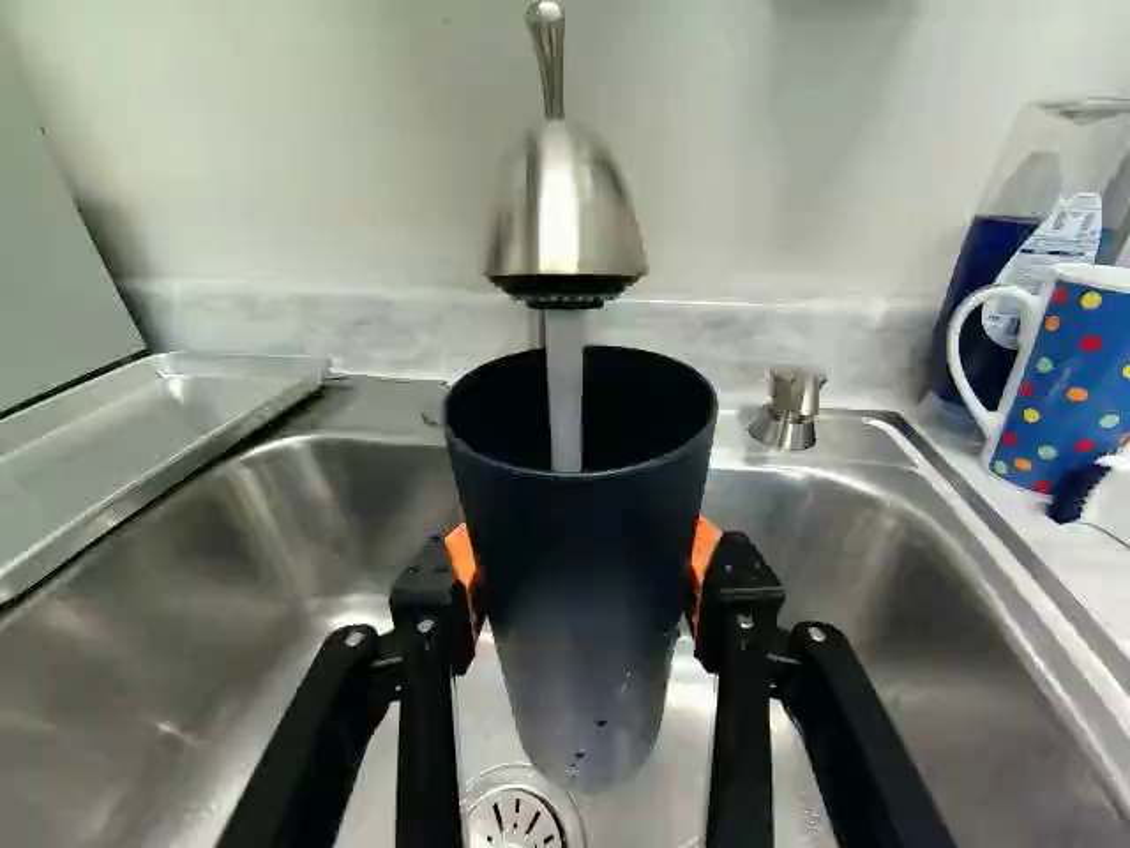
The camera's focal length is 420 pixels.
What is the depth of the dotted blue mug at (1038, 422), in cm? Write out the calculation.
True size ≈ 13.4 cm
Opposite edges: (1038, 295), (1038, 492)
Size in the image = 492 - 295 = 197 px
Depth = focal length * true size / size in the image = 420 * 13.4 / 197 = 28.6 cm
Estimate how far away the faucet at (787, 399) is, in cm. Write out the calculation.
True size ≈ 6.5 cm
Opposite edges: (779, 447), (793, 368)
Size in the image = sqrt((793 - 779)^2 + (447 - 368)^2) = 80 px
Depth = focal length * true size / size in the image = 420 * 6.5 / 80 = 34.1 cm
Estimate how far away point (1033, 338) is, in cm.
27.0
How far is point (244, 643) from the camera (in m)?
0.355
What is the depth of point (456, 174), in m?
0.389
